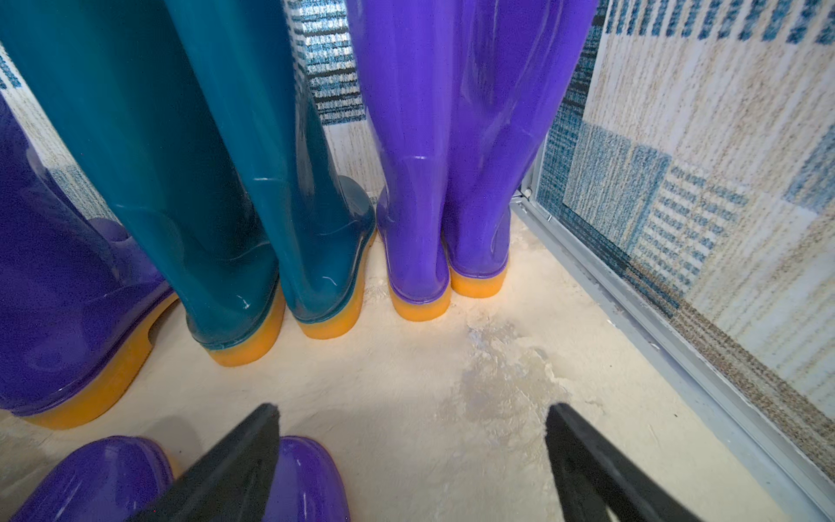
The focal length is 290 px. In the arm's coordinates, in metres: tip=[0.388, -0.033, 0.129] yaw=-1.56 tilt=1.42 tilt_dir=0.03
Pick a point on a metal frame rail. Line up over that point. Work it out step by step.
Metal frame rail: pixel (633, 308)
Where the gripper would land: below the picture
Error right in the picture ≈ 0.211 m
Error up in the picture ≈ 0.169 m
Picture right, in the arm's axes = (cos(yaw), sin(yaw)) = (cos(-1.56), sin(-1.56)) = (0.011, -1.000)
Picture up, in the arm's axes = (-sin(yaw), cos(yaw)) = (1.000, 0.011)
Move = error right × picture right + error up × picture up = 0.211 × (0.011, -1.000) + 0.169 × (1.000, 0.011) = (0.171, -0.209) m
Goal = tip + move = (0.388, -0.033) + (0.171, -0.209) = (0.559, -0.242) m
Length of the move = √(0.171² + (-0.209)²) = 0.270 m
Lined up to begin with (within 0.02 m)? 0.270 ≥ 0.02, so no
